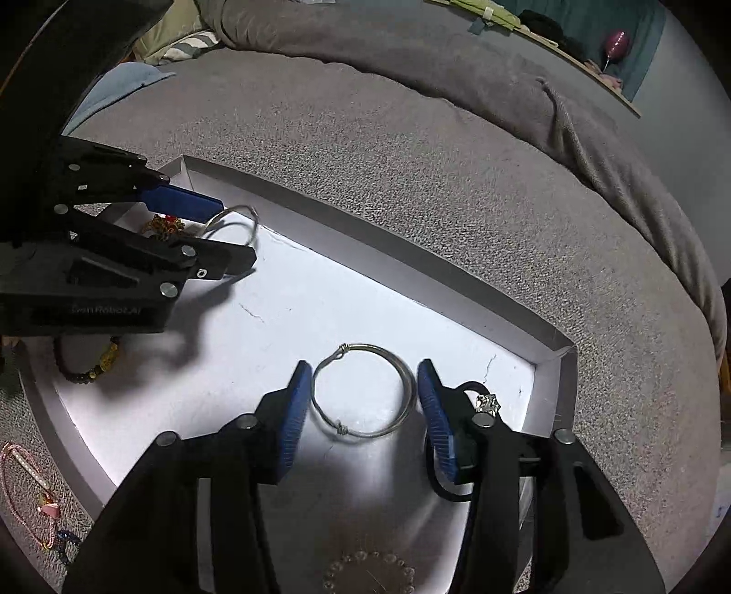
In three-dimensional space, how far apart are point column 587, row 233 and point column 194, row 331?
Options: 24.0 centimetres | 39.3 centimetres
39.3 centimetres
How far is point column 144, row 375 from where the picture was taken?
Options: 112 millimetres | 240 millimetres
112 millimetres
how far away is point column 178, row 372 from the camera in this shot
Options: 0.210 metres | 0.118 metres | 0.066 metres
0.118 metres
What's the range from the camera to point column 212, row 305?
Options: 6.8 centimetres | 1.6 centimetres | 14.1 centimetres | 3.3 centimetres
14.1 centimetres
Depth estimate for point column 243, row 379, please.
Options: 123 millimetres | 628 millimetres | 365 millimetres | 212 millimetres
123 millimetres
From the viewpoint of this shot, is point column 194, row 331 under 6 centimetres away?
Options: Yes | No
No
